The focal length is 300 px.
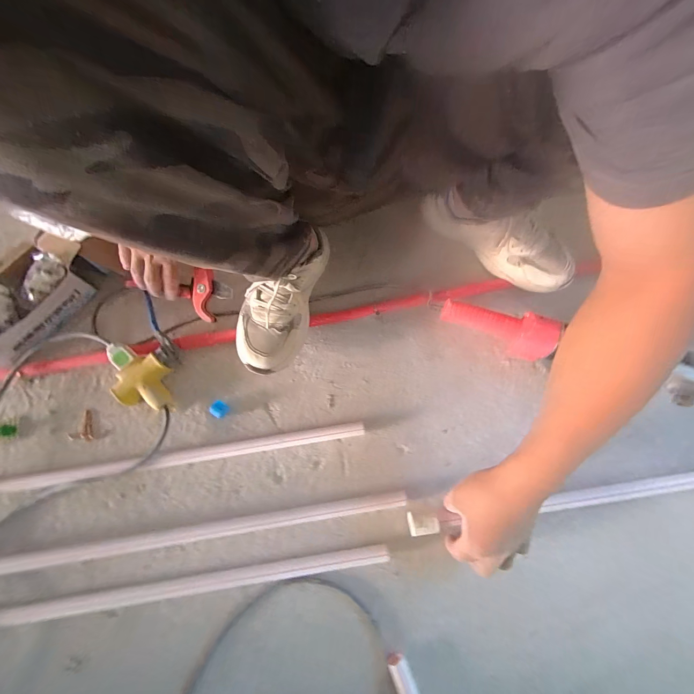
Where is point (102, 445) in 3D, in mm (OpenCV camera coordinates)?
(-393, 158, 489)

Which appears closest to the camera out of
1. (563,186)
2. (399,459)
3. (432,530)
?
(563,186)

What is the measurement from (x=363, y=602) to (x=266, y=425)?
0.276 meters

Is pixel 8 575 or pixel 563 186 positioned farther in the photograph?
pixel 8 575

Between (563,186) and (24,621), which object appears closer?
(563,186)

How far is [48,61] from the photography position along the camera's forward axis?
113 millimetres

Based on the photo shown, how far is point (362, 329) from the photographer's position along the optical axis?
1.784 ft

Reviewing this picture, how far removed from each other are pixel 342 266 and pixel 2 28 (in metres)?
0.484

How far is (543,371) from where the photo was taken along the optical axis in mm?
496

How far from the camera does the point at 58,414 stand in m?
0.510

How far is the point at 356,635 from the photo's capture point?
1.295 ft

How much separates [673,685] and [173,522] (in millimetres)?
655

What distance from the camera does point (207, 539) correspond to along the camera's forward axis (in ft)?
1.421

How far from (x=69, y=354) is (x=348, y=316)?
19.71 inches

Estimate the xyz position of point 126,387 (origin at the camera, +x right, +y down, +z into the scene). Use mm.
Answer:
(-357, 66, 494)

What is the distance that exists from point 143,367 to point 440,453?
0.495m

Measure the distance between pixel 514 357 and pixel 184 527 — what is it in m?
0.567

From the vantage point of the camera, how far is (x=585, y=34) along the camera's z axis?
0.441ft

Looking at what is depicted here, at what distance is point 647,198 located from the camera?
0.191 m

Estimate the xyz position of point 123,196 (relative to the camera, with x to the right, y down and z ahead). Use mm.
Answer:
(-120, -81, 164)

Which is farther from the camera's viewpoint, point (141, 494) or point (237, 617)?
point (141, 494)

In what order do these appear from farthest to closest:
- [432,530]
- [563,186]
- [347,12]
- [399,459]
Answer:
1. [399,459]
2. [432,530]
3. [563,186]
4. [347,12]

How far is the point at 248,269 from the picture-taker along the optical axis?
1.011 ft
